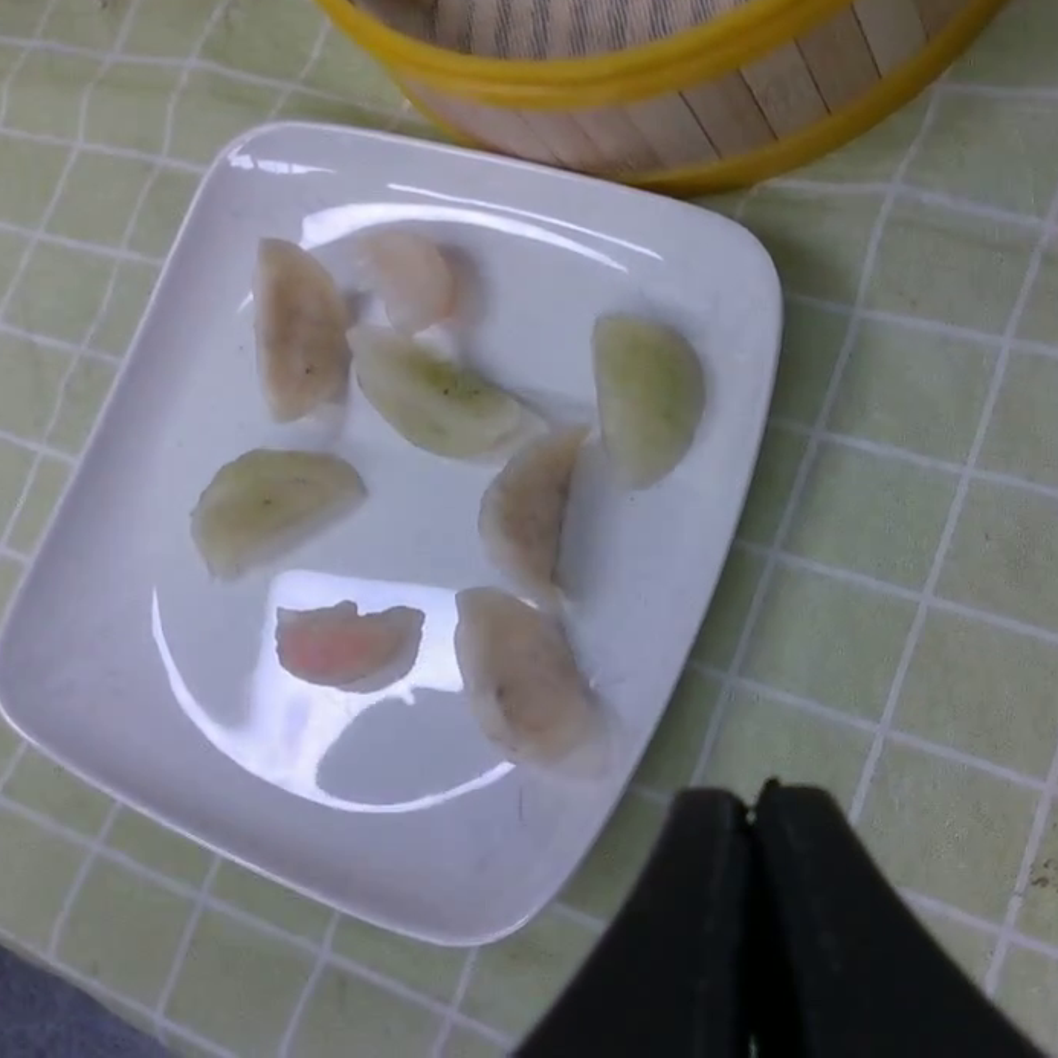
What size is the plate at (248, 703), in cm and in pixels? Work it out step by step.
Real size ≈ 24.4 cm
Edges: (247, 864), (555, 169)
Apparent size = sqrt((555 - 247)^2 + (864 - 169)^2) = 760 px
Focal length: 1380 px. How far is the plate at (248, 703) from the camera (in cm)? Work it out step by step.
Depth = focal length * real size / apparent size = 1380 * 24.4 / 760 = 44.3 cm
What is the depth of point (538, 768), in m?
0.407
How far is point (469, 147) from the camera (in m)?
0.488
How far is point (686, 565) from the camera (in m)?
0.413
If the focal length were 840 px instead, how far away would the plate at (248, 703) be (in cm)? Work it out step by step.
Depth = focal length * real size / apparent size = 840 * 24.4 / 760 = 27.0 cm
